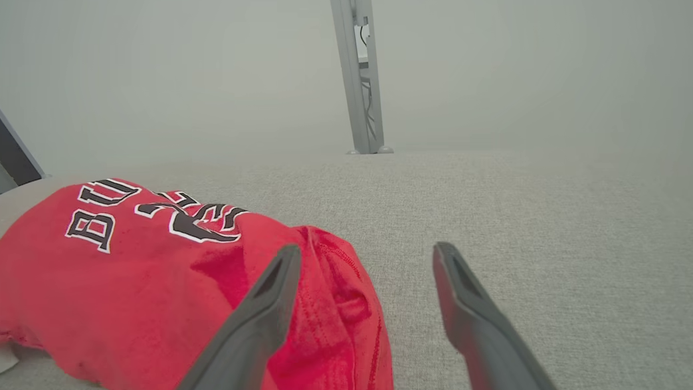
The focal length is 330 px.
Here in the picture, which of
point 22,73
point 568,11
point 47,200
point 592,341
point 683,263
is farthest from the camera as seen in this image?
point 22,73

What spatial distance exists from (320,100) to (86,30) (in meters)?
0.538

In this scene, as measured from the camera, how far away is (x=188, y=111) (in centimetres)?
81.0

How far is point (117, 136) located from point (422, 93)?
0.778 meters

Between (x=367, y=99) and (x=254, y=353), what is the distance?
708 mm

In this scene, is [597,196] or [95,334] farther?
[597,196]

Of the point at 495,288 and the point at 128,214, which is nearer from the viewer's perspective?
the point at 495,288

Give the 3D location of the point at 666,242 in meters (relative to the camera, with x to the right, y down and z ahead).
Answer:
(0.238, 0.034, 0.224)

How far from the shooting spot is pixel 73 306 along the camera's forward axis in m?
0.198

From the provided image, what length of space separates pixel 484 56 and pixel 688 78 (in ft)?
1.211

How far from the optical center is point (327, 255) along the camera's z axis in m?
0.219

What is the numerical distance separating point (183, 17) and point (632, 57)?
860mm

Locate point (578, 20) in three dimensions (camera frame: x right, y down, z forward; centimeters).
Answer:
(40.2, -30.4, 56.6)

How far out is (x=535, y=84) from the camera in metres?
0.634

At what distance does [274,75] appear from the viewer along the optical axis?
0.728 meters

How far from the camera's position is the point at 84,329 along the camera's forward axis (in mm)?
188

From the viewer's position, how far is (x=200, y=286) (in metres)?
0.183

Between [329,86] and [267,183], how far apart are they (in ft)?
1.301

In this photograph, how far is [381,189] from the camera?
345 millimetres

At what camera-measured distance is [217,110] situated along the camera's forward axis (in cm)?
79.5

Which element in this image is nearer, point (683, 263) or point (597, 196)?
point (683, 263)

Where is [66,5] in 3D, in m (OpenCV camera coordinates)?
(-0.598, -0.404, 0.734)

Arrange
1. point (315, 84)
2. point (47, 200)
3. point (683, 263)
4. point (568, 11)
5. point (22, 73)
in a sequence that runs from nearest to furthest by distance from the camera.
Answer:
point (683, 263) → point (47, 200) → point (568, 11) → point (315, 84) → point (22, 73)
